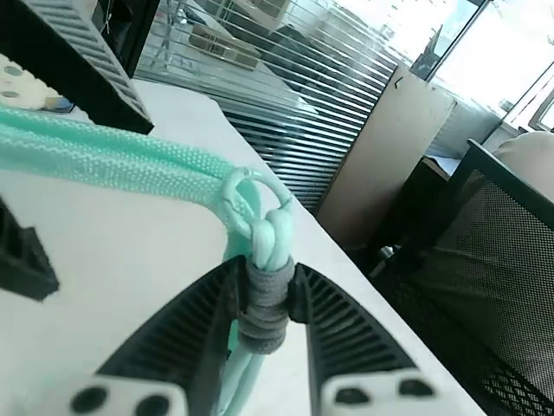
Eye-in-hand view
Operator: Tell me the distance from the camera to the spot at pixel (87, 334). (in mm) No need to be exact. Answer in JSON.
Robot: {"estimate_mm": 296}
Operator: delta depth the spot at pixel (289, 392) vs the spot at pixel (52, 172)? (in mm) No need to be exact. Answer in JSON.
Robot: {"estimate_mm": 234}
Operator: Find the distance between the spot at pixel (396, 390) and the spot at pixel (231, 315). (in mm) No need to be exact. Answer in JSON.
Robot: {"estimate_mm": 53}
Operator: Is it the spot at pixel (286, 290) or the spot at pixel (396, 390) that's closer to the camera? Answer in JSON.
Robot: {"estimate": "spot at pixel (396, 390)"}
